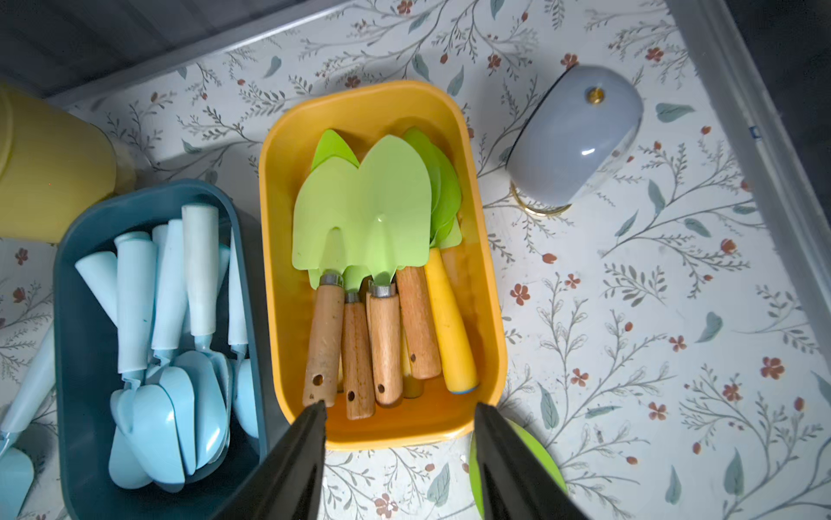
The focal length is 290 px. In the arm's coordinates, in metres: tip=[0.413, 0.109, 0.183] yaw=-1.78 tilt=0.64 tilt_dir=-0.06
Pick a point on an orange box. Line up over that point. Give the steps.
Orange box: pixel (370, 112)
Going straight down, the gripper lands at: (422, 360)
Gap right in the image ≈ -0.044 m
Gap up in the image ≈ 0.186 m
Image right, in the arm's axes = (cos(yaw), sin(yaw)) = (cos(-1.78), sin(-1.78)) = (-0.208, -0.978)
Image up, in the arm's axes = (-sin(yaw), cos(yaw)) = (0.978, -0.208)
Move = gap right × image right + gap up × image up = -0.044 × (-0.208, -0.978) + 0.186 × (0.978, -0.208) = (0.191, 0.004) m
Target = tip + move = (0.413, 0.109) + (0.191, 0.004) = (0.604, 0.113) m
Length of the move = √(0.191² + 0.004²) = 0.191 m
Lined up before the move (within 0.02 m)? 0.191 ≥ 0.02, so no
